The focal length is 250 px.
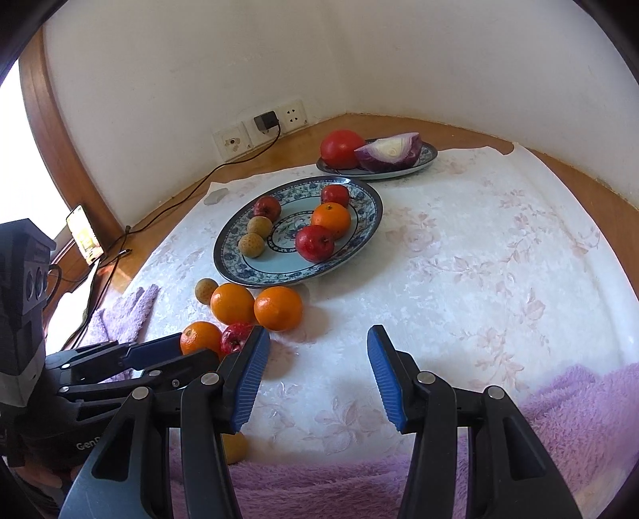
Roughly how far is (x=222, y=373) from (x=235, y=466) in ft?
0.260

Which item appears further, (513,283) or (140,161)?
(140,161)

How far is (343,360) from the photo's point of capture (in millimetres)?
143

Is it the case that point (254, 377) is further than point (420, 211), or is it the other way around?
point (420, 211)

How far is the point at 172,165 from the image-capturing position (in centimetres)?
51.2

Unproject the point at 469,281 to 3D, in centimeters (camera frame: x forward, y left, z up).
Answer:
(15.7, -11.0, -1.5)

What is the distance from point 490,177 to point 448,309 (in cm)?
20.8

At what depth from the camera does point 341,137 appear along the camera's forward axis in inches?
12.09

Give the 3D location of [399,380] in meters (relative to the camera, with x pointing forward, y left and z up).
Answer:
(0.074, -0.027, -0.041)

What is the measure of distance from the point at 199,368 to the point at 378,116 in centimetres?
69.2

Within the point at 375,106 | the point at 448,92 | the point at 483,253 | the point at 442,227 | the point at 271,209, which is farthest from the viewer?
the point at 375,106

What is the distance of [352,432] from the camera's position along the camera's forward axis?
10.9 cm

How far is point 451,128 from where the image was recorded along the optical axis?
0.419 m

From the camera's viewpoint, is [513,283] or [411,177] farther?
[411,177]

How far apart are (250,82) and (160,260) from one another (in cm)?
51.3

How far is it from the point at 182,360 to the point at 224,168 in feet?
1.827

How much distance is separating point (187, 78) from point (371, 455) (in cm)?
72.8

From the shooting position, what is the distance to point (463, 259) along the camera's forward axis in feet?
0.565

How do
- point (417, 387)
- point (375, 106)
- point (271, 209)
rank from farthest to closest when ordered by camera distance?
point (375, 106) → point (271, 209) → point (417, 387)

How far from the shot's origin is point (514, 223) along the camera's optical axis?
0.179m

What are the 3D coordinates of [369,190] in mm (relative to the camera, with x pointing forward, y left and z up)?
(244, -51, 71)

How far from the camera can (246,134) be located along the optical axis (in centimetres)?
57.7

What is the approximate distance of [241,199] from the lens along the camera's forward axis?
363mm
